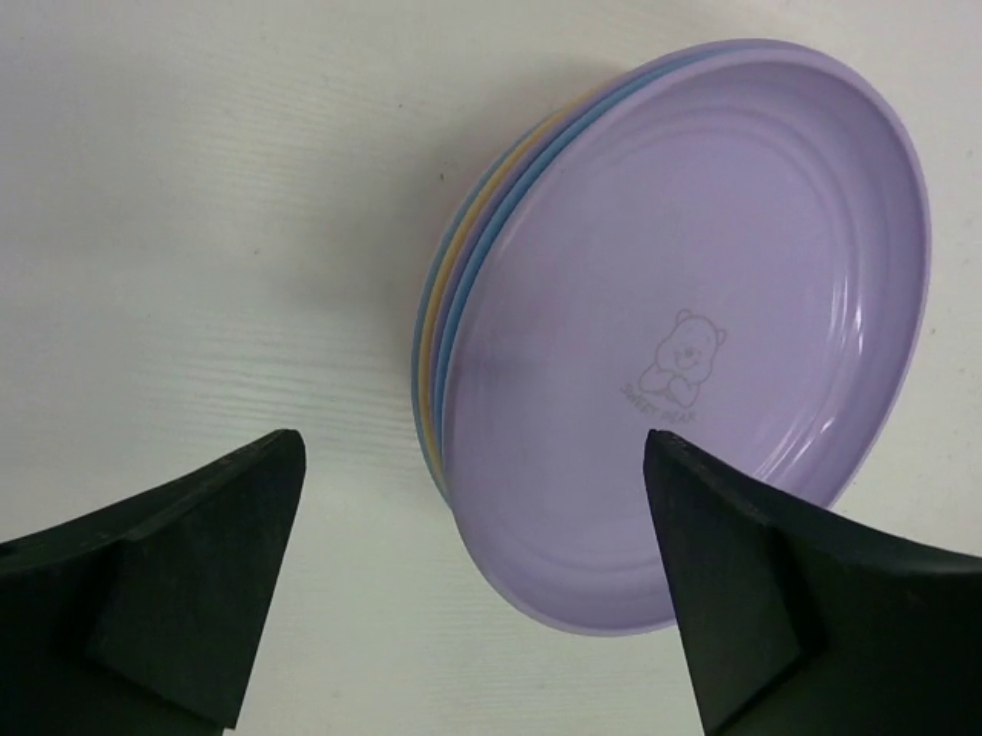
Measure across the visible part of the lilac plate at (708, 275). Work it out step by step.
Actual span ≈ 19.4 cm
Edges: (451, 505), (915, 162)
Span in the image = √((915 − 451)² + (505 − 162)²) = 577 px
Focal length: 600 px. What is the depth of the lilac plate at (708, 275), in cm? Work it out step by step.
Distance from the camera = focal length × actual span ÷ span in the image = 600 × 19.4 ÷ 577 = 20.2 cm
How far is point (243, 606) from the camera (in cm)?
11.4
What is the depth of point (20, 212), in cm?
20.3
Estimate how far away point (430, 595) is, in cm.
28.5
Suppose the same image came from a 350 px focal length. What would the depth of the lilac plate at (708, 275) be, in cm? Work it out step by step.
Distance from the camera = focal length × actual span ÷ span in the image = 350 × 19.4 ÷ 577 = 11.8 cm
